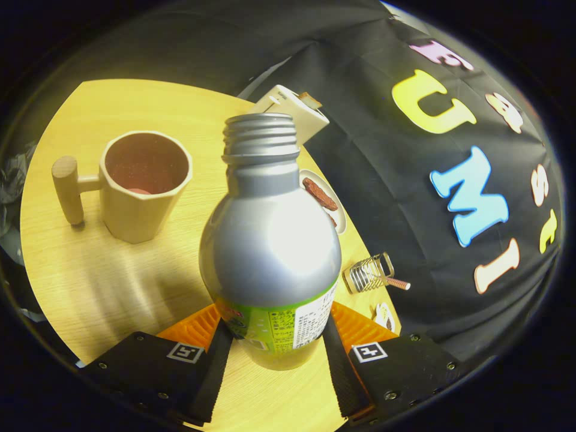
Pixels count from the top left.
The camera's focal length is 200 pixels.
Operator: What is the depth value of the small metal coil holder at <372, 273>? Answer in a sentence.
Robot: In this image, the depth of the small metal coil holder at <372, 273> is roughly 404mm.
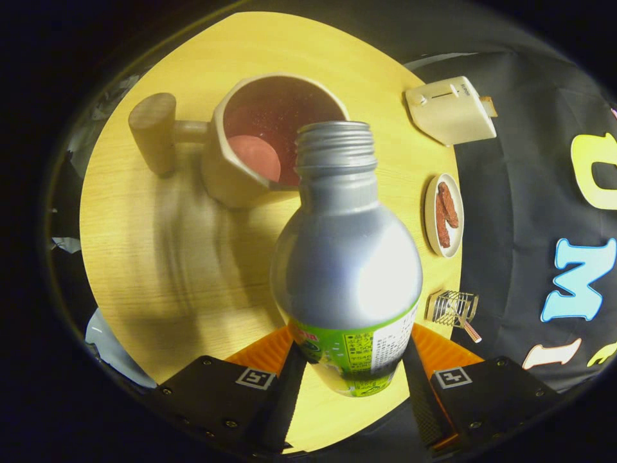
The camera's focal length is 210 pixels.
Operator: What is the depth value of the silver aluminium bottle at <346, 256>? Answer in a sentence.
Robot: In this image, the depth of the silver aluminium bottle at <346, 256> is roughly 66mm.
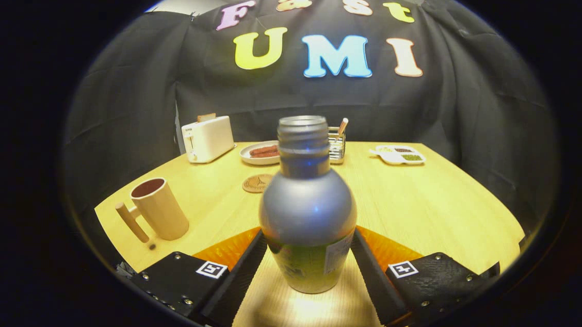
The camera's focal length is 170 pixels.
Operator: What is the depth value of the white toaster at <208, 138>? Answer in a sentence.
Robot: In this image, the depth of the white toaster at <208, 138> is roughly 586mm.
